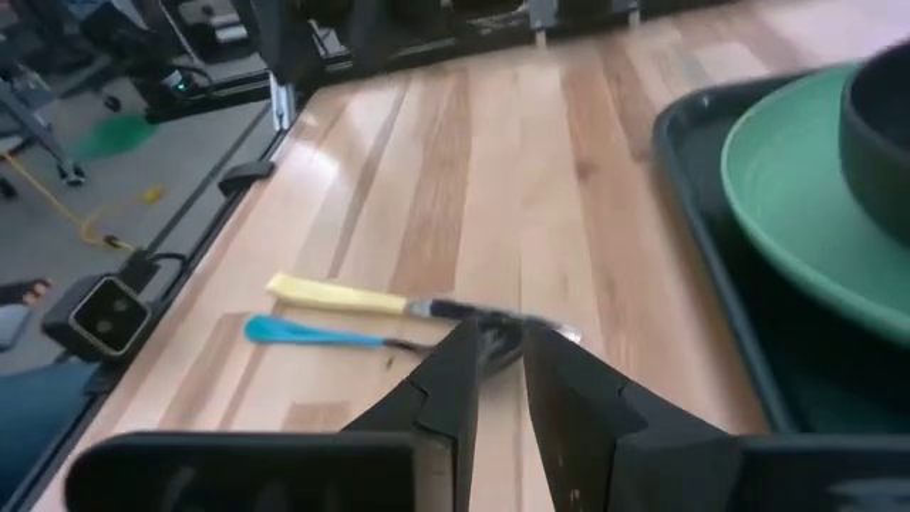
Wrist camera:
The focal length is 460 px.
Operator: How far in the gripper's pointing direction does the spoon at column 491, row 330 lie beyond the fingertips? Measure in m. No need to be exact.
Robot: 0.12 m
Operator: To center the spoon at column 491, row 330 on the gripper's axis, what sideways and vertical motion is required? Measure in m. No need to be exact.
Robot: right by 0.01 m; down by 0.07 m
